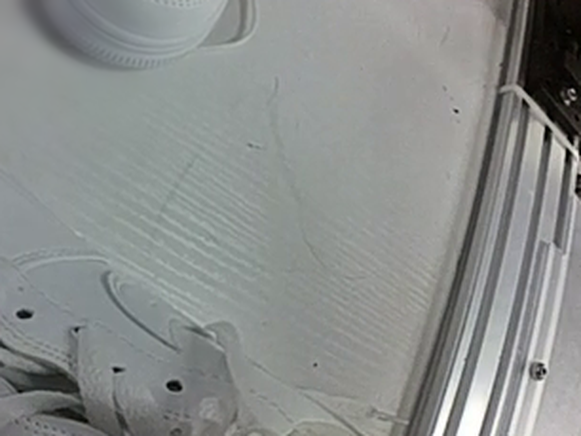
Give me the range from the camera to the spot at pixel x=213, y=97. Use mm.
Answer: 280 millimeters
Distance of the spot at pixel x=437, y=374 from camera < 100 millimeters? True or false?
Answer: false
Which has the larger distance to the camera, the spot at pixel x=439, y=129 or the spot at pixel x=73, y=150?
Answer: the spot at pixel x=439, y=129
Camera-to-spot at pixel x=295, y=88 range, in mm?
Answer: 310 millimeters
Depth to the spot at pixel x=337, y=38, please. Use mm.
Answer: 334 millimeters
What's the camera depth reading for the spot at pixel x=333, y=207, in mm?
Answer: 312 millimeters
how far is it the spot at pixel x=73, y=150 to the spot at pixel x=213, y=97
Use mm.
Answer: 71 millimeters
